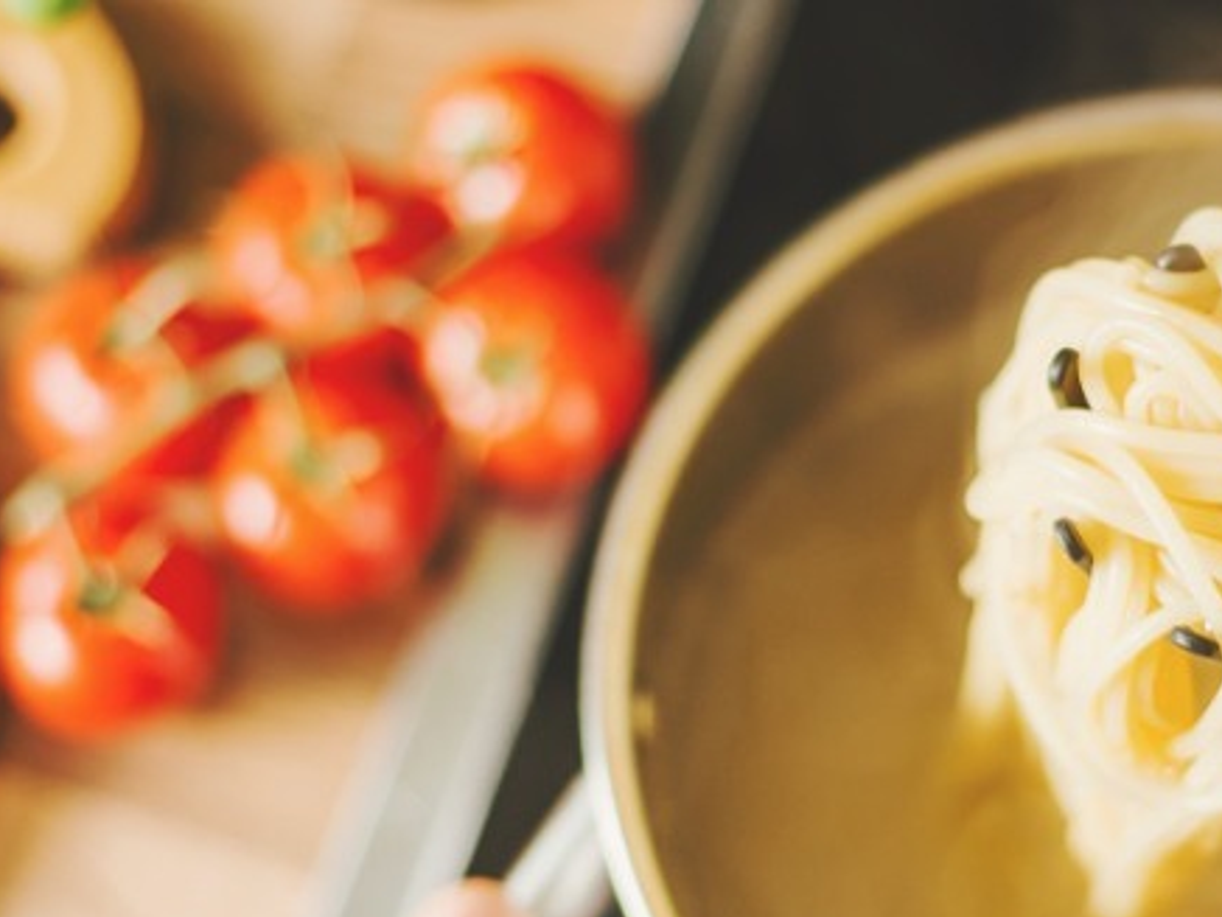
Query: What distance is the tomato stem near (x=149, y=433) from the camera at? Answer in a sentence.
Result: I'd say 0.533 m.
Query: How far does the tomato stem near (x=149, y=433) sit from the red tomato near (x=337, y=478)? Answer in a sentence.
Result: I'd say 0.040 m.
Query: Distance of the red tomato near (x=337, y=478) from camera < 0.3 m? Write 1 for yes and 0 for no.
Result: 0
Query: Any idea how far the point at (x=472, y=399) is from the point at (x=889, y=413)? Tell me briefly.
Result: roughly 0.083 m
